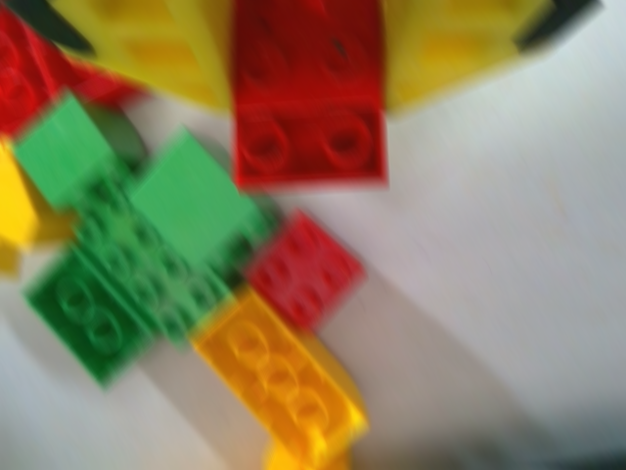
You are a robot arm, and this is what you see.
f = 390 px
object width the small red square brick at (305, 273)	31 millimetres
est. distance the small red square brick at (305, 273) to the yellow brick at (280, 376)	39 millimetres
